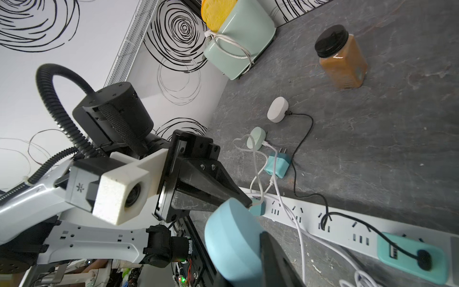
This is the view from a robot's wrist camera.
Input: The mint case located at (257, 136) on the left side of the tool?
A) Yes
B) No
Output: B
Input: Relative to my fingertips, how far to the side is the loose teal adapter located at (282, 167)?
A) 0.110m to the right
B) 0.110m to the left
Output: A
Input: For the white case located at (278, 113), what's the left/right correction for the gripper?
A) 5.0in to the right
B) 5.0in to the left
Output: A
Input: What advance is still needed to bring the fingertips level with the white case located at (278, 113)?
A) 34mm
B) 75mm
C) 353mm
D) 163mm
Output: C
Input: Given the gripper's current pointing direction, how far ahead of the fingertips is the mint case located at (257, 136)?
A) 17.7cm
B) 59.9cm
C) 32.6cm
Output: C
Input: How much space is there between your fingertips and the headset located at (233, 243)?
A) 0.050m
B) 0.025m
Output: B
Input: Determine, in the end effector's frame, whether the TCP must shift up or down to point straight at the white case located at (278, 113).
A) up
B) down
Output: B
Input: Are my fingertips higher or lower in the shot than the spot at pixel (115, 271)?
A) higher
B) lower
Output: A
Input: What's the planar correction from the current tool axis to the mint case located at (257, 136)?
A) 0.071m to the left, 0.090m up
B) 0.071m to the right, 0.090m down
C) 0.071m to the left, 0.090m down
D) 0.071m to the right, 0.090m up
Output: B
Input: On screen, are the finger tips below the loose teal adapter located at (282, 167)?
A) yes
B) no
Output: A
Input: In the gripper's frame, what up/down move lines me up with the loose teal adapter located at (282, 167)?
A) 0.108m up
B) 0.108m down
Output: B
